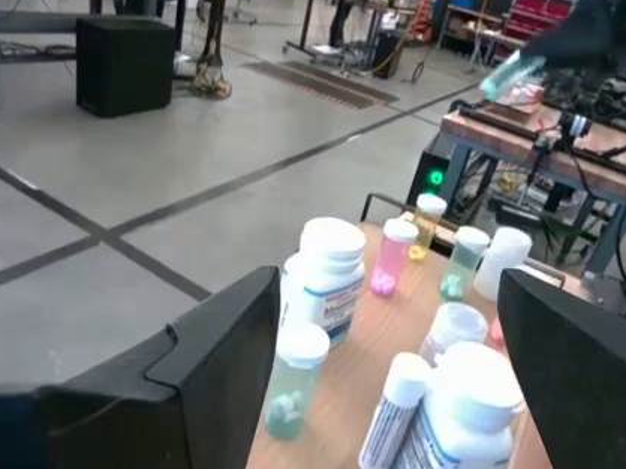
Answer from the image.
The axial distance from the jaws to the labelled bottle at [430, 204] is 0.328m.
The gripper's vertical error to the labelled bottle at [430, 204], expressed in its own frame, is 0.095m down.
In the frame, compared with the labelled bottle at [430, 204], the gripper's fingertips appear lower.
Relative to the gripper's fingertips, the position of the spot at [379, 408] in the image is lower.
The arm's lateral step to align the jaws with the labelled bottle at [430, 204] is 0.058m to the right.
